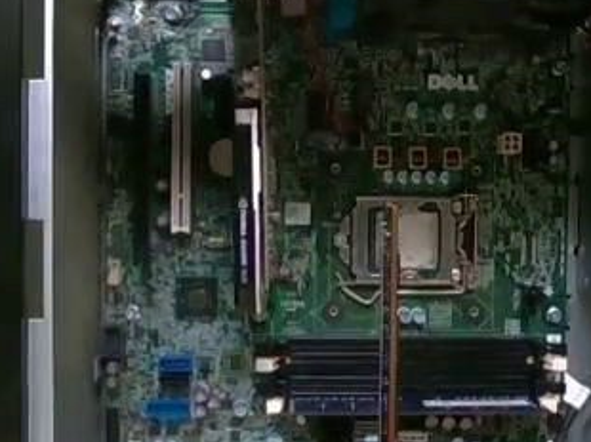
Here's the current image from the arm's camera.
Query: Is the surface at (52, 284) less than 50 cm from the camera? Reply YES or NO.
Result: YES
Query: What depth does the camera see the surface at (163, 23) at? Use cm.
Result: 39.8 cm
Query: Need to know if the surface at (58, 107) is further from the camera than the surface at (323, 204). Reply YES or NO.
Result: NO
